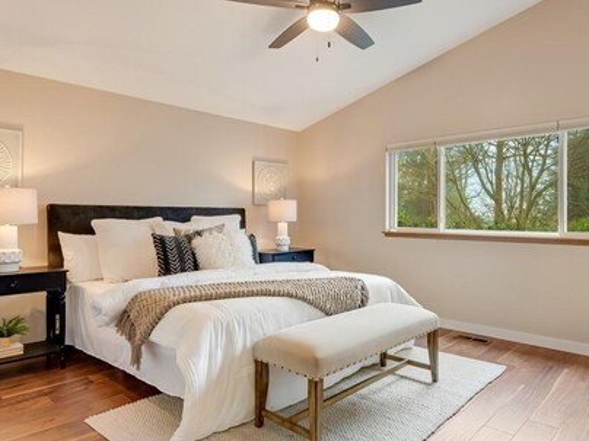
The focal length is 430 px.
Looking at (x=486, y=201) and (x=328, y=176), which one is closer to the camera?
(x=486, y=201)

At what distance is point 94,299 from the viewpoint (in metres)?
2.92

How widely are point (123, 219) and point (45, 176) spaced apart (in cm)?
69

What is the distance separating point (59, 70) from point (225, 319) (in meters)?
2.68

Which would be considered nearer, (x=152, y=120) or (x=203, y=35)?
(x=203, y=35)

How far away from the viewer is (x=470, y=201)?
4189 millimetres

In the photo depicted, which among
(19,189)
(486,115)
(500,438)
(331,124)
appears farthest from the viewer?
(331,124)

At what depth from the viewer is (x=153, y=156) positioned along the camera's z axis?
14.3 feet

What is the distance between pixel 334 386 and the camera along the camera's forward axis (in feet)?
9.23

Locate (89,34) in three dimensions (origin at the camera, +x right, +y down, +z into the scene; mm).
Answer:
(-1475, -1356, 3247)

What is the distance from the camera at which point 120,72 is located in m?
3.80

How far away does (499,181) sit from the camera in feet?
13.0

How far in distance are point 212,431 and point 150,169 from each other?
9.19 ft

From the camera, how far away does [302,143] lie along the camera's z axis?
18.6 ft

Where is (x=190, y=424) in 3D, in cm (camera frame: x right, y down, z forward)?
(-51, 102, 216)

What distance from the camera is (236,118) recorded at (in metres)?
5.03

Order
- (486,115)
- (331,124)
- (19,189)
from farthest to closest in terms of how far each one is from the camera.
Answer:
(331,124), (486,115), (19,189)

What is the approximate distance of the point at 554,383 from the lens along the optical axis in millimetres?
2828

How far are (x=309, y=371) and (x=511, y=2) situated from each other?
11.3 feet

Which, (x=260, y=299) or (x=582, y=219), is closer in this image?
(x=260, y=299)

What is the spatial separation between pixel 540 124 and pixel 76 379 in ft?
13.6

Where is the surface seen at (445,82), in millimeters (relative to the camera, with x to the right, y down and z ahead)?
(1517, -1382, 4209)

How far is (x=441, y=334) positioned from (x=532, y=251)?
3.76 feet
